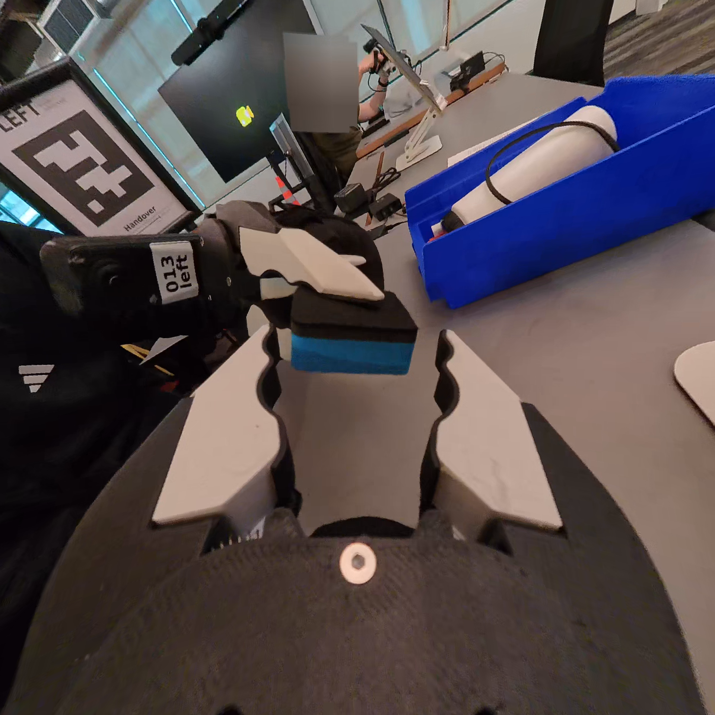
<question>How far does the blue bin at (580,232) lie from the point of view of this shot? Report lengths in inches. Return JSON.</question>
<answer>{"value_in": 12.1}</answer>
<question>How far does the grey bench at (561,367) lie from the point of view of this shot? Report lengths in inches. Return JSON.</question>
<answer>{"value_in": 10.3}</answer>
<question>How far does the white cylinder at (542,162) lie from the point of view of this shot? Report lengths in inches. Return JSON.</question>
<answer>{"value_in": 14.5}</answer>
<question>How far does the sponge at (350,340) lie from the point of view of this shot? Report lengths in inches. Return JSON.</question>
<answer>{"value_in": 4.5}</answer>
